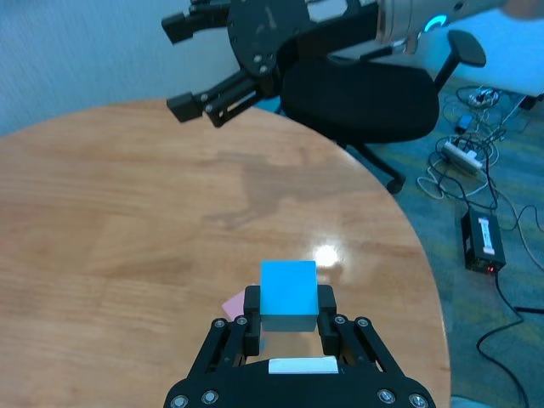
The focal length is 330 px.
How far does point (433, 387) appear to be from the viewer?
0.868 feet

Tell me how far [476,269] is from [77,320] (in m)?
1.28

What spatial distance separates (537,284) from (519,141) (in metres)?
0.86

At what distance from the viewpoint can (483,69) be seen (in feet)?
4.05

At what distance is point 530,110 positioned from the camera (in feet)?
6.09

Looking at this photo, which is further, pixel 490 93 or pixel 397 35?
pixel 490 93

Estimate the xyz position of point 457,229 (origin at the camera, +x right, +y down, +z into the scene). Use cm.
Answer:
(74.3, 8.8, 129.8)

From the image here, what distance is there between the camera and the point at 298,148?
444mm

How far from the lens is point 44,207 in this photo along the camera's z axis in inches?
14.52

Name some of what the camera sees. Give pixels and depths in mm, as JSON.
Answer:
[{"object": "black office chair", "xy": [357, 94], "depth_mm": 1115}, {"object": "black box", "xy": [482, 242], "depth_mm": 1176}]

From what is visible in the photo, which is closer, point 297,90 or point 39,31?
point 39,31

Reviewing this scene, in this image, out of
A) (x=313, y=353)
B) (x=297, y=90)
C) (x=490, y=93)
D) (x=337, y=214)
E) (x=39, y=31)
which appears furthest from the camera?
(x=490, y=93)

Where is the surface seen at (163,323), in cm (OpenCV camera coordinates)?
(-9.2, 10.2, 29.1)

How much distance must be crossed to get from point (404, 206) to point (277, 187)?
111.3 cm

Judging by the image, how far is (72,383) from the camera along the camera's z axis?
25.9 centimetres

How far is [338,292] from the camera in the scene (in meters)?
0.32

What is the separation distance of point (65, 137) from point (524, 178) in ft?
5.85

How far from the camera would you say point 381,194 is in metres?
0.40
